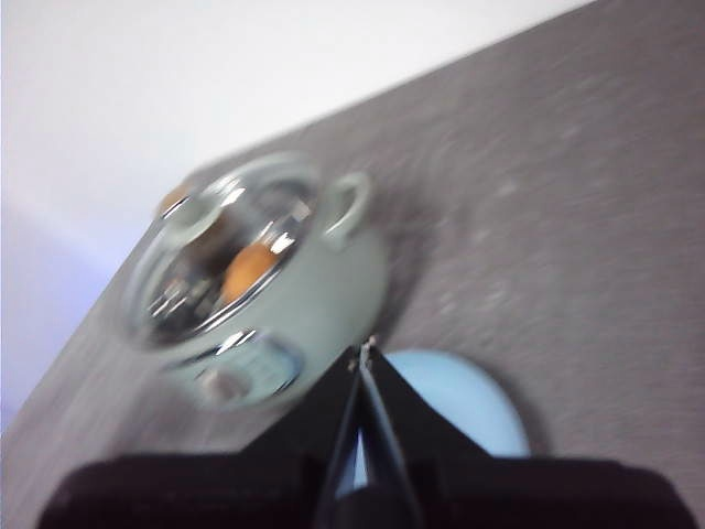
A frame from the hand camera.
Please report the distance between the lens and the plate at <463, 401>. I need it in m.
0.369 m.
Please report how much more distance separates the camera from pixel <432, 152> than from pixel <362, 420>. I need it in m.
0.500 m.
is the camera less than 0.5 m away from pixel <274, 142>
Reply YES or NO.
NO.
Distance of pixel <346, 256> from the lens (m)?
0.424 m.
Looking at this photo, what's the depth of pixel <97, 303> (m)?
0.908 m.
Is pixel <73, 55> nearer to the camera than pixel <533, 322>, or the other way round?
Pixel <533, 322>.
How far is the plate at <463, 401> away from pixel <73, 55> (m)?
0.915 m.
How far is pixel <97, 303> located from pixel <533, 322> (m)?
0.805 m.
